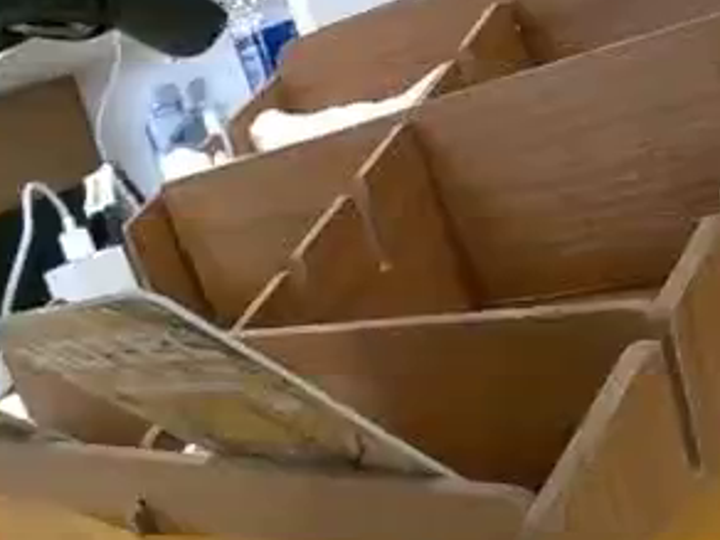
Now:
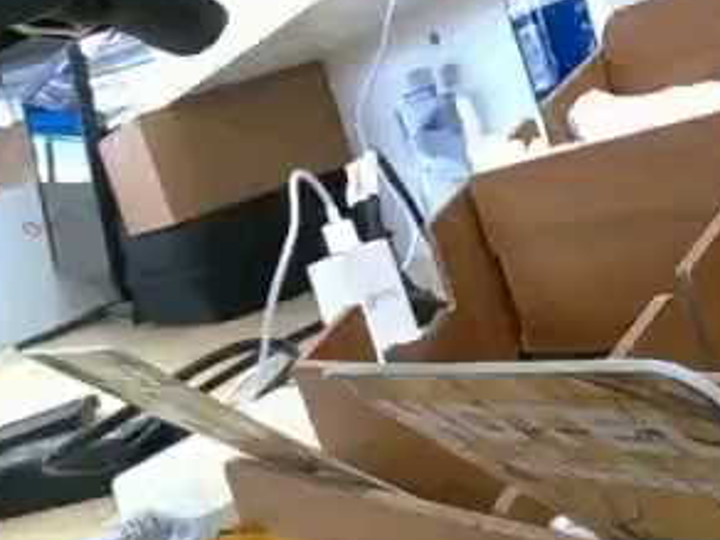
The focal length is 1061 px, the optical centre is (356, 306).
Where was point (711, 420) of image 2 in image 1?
[183, 327]
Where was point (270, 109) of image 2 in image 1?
[25, 123]
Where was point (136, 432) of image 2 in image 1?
out of view
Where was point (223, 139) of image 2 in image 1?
out of view
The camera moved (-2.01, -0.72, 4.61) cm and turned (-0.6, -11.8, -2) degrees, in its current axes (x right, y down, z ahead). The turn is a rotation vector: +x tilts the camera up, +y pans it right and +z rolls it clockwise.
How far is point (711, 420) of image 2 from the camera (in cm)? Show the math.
Match in image 1: (183, 327)
Lens distortion: small
Corrected for the turn = (183, 327) rotated by (0.6, 11.8, 2) degrees = (403, 313)
Shift in x = 403 - 711 = -308 px
Pixels from centre = 403 - 356 = 47 px
Depth = (focal length * move right - pixels from centre * move ahead) / shift = (1061 * (-2.01) - 47 * 4.61) / (-308) = (-2132.61 - 216.67) / (-308) = -2349.28 / (-308) = 7.6 cm
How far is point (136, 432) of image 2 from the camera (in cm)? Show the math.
Match in image 1: out of view, so can't triangulate
Depth by eye: about 51.9 cm
